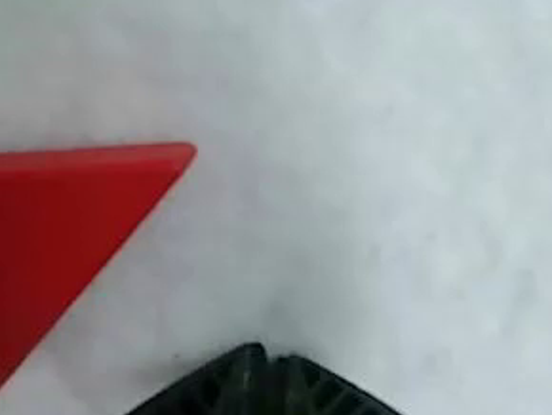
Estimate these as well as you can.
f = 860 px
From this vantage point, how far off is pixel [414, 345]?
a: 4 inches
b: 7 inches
a
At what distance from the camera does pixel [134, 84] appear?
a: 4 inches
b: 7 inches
a
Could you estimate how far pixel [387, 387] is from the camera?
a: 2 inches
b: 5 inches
b
